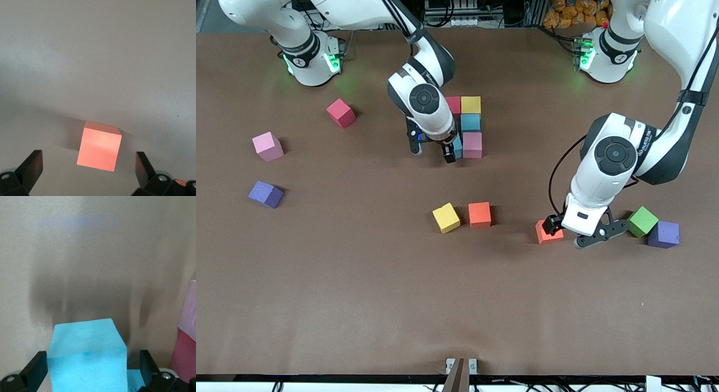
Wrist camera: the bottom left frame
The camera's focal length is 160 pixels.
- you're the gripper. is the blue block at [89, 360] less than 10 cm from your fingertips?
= yep
